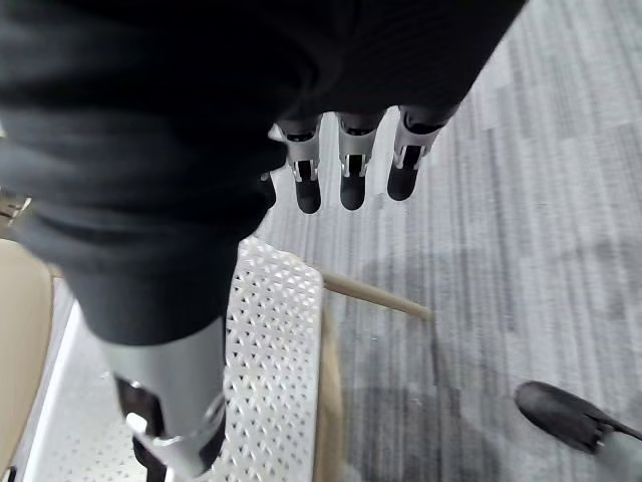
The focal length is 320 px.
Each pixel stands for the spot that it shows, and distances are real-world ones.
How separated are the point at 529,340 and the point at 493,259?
0.523 feet

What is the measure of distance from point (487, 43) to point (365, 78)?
0.027 meters

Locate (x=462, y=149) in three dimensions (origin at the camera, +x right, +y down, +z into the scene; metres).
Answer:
(0.363, -0.248, 0.735)

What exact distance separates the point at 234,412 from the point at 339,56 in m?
0.214

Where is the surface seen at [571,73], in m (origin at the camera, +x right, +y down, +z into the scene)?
(0.546, -0.375, 0.646)

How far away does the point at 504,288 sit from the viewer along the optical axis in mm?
601

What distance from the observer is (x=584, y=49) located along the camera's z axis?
0.643 m

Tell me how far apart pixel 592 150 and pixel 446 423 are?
575 mm

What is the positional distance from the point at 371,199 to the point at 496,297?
386 millimetres

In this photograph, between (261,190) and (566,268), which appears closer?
(261,190)

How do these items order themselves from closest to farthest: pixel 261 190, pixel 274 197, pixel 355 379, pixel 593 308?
pixel 261 190, pixel 274 197, pixel 593 308, pixel 355 379

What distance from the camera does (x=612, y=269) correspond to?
521 millimetres

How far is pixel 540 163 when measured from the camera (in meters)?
0.630

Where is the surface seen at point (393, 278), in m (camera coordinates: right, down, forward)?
(0.206, 0.052, 0.741)

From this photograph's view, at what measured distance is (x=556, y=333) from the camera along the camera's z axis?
53.9cm

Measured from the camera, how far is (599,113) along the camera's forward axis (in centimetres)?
59.6

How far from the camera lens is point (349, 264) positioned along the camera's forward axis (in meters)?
0.832

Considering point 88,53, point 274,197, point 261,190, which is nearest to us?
point 88,53

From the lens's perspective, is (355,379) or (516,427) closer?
(516,427)

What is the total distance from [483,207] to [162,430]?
2.392 ft

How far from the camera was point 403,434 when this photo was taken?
631 mm

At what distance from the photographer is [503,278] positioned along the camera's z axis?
0.607 metres

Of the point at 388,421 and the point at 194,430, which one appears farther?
the point at 388,421
